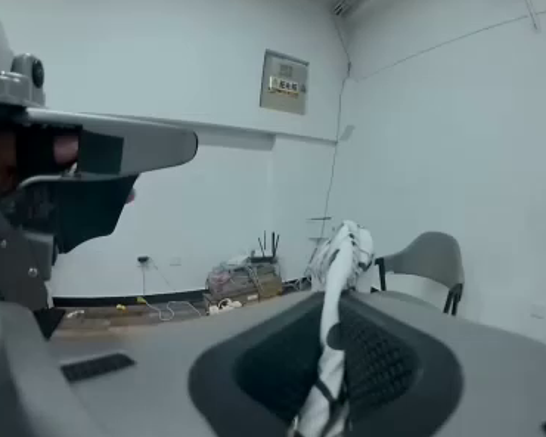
1. What's the range from the camera to the spot at (291, 242)?
Approximately 7.3 feet.
2. closer to camera: the spot at (402, 208) or the spot at (285, 266)?
Closer: the spot at (402, 208)
3. Give the depth of the spot at (146, 315) relative to the camera.
Its depth is about 5.9 feet.
4. Work out how far the spot at (132, 278) is from the camera's viewpoint.
Roughly 6.1 feet.
5. Report the depth value at the spot at (467, 68).
Around 3.0 feet.
6. What distance is the spot at (406, 11) from the camera at?
Maybe 4.0 feet.
